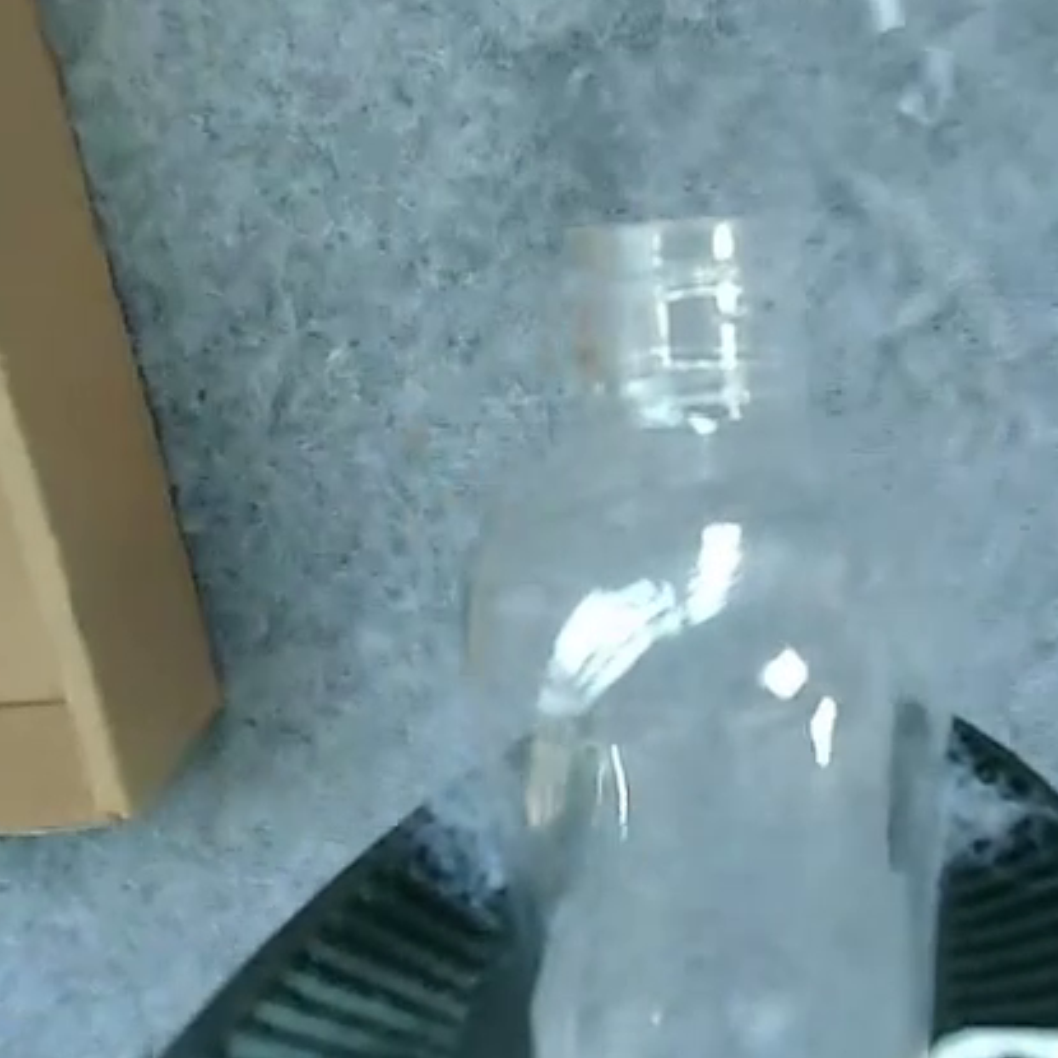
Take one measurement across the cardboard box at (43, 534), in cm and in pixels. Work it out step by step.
Real size ≈ 12.9 cm
Edge pixels: (43, 47), (43, 827)
Apparent size = 827 - 47 = 780 px
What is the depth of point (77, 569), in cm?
18.0
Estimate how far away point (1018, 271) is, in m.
0.19
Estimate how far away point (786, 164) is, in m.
0.19
